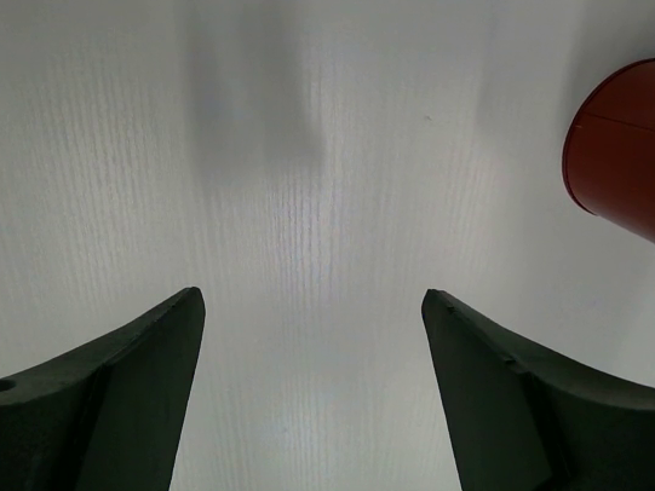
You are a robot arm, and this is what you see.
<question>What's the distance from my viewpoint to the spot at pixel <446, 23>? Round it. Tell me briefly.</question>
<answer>Approximately 21 centimetres.</answer>
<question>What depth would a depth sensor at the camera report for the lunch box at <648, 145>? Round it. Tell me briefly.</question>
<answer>I'd say 20 centimetres.</answer>
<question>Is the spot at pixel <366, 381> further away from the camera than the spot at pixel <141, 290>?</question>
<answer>yes</answer>
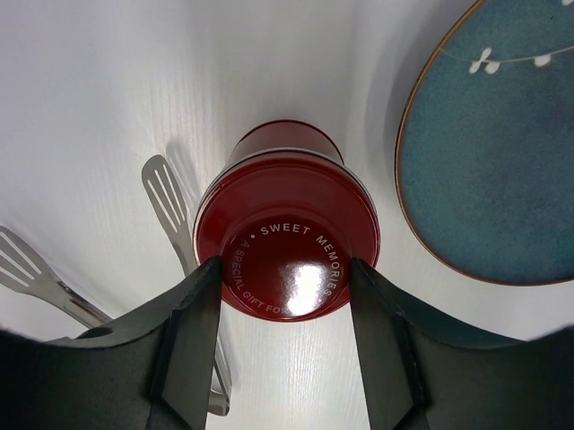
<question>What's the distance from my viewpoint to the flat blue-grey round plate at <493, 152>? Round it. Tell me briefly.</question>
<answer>Approximately 24 centimetres.</answer>
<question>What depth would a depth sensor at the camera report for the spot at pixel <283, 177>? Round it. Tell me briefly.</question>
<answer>I'd say 14 centimetres.</answer>
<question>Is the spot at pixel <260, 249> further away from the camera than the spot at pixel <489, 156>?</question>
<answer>no</answer>
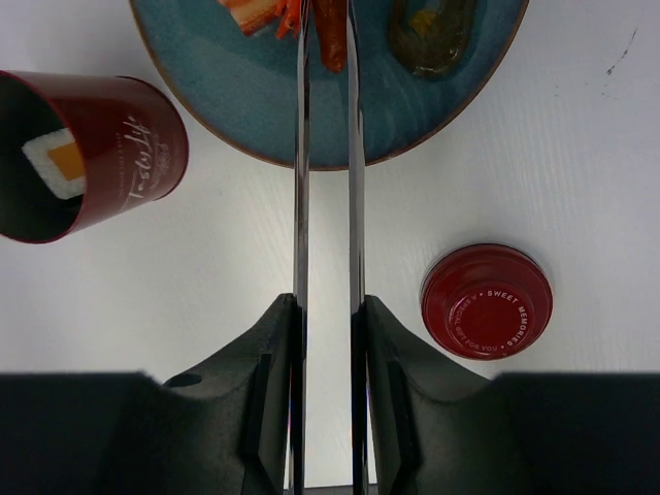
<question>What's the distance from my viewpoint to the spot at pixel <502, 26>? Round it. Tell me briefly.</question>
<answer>Approximately 20 centimetres.</answer>
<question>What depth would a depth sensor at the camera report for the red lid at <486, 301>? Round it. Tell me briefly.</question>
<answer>I'd say 25 centimetres.</answer>
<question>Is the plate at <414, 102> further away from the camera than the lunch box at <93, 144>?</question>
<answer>yes</answer>
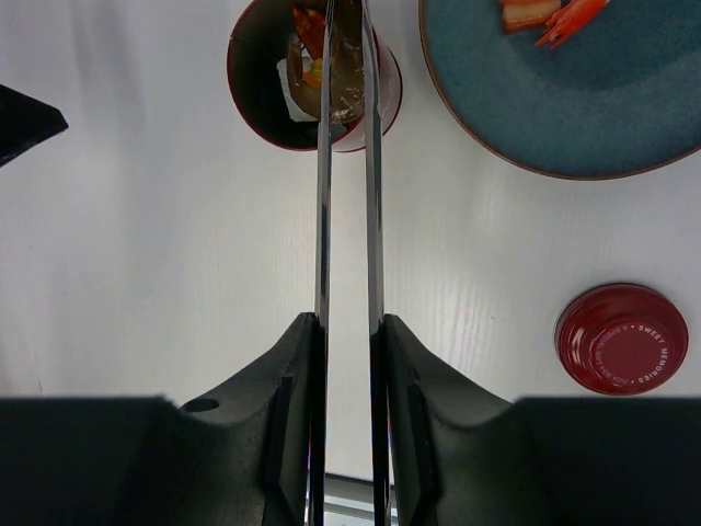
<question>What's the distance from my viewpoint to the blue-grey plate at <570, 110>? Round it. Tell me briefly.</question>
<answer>Approximately 27 centimetres.</answer>
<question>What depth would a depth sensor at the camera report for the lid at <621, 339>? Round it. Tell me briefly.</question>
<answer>I'd say 29 centimetres.</answer>
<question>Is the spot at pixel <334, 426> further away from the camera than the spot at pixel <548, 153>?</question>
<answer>yes</answer>
